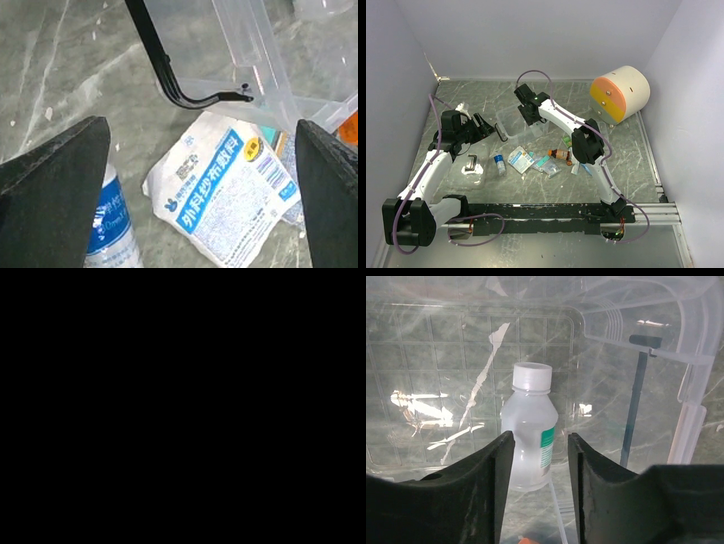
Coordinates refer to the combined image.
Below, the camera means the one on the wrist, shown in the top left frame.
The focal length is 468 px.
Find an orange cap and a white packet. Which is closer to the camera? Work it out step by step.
Orange cap: pixel (357, 129), depth ≈ 39.5 cm
White packet: pixel (226, 194), depth ≈ 32.3 cm
Depths: 32.3 < 39.5
Answer: white packet
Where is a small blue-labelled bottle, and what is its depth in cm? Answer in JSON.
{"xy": [111, 236], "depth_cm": 25.7}
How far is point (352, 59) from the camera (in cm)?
43.3
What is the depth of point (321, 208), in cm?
11.3
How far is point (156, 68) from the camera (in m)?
0.227
